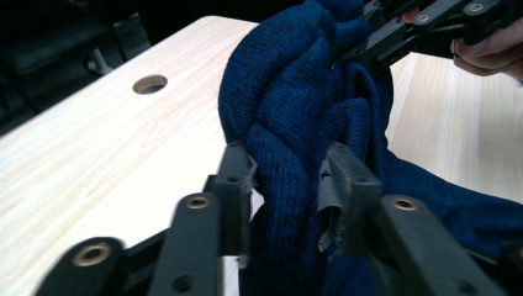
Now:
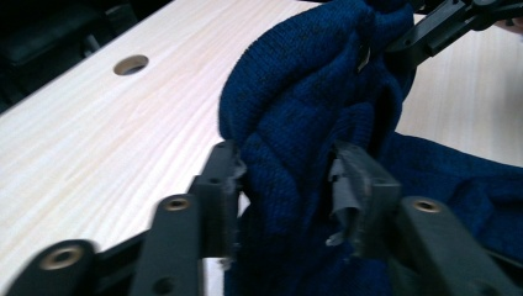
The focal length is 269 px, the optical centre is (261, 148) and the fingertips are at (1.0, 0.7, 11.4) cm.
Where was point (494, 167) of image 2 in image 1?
[474, 197]
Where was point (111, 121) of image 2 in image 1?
[132, 139]
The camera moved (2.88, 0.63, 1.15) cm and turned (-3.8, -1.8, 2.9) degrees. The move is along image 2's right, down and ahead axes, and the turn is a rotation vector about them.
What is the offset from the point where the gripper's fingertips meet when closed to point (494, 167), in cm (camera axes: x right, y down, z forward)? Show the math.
Match in image 1: (474, 197)
Lens distortion: small
Without the rotation = (474, 197) rotated by (3.8, 1.8, -2.9) degrees = (488, 169)
Disparity in x = 488 - 494 = -6 px, too small to triangulate
Depth by eye ≈ 20.9 cm
Right of the camera ≈ 18.3 cm
Down from the camera ≈ 1.5 cm
From the fingertips = (right, down, depth) - fingertips = (18.3, 1.5, 20.9) - (1.0, 0.7, 11.4) = (17.3, 0.8, 9.5) cm
Between the fingers? no
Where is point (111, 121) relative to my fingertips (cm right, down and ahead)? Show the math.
Match in image 1: (132, 139)
Lens distortion: small
Without the rotation = (132, 139) rotated by (3.8, 1.8, -2.9) degrees = (141, 128)
Disparity in x = 141 - 111 = 30 px
Pixels from centre = 141 - 261 = -120 px
Depth = (focal length × move right - pixels from centre × move ahead) / disparity = (269 × 2.88 - (-120) × 1.15) / 30 = (774.72 - (-138)) / 30 = 912.72 / 30 = 30.4 cm
Right of the camera ≈ -17.1 cm
Down from the camera ≈ -3.1 cm
From the fingertips = (right, down, depth) - fingertips = (-17.1, -3.1, 30.4) - (1.0, 0.7, 11.4) = (-18.1, -3.8, 19.0) cm
Between the fingers? no
